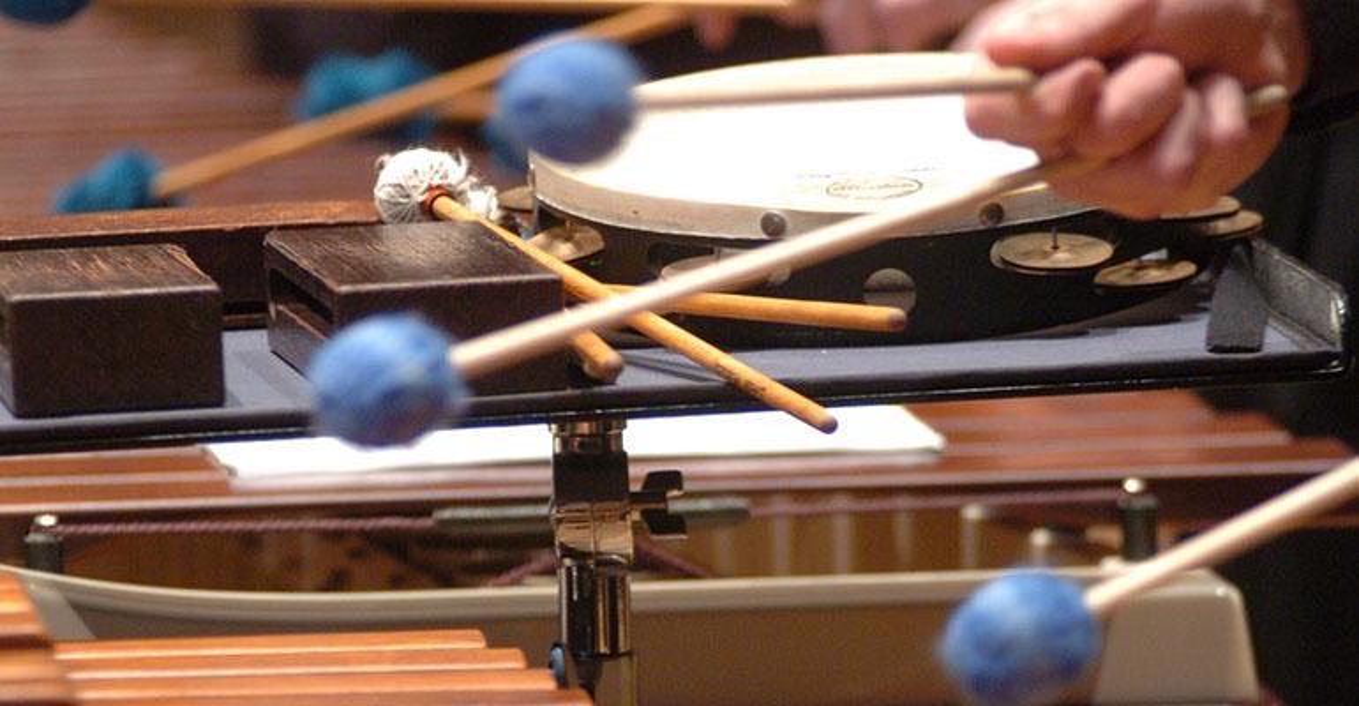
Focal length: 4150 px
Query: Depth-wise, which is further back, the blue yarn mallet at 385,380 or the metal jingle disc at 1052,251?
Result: the metal jingle disc
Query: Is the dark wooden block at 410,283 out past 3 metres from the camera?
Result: no
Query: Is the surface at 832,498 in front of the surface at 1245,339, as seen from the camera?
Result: no
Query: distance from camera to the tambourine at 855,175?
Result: 1.68 metres
